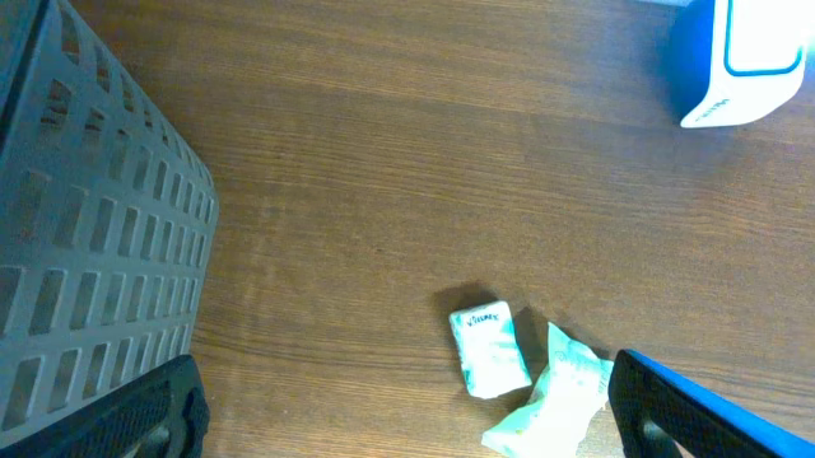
### Where's the grey perforated plastic bin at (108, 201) relative to the claw, left or right?
left

### How far must the jaws travel forward to reach the level of the grey perforated plastic bin? Use cm.
approximately 12.7 centimetres

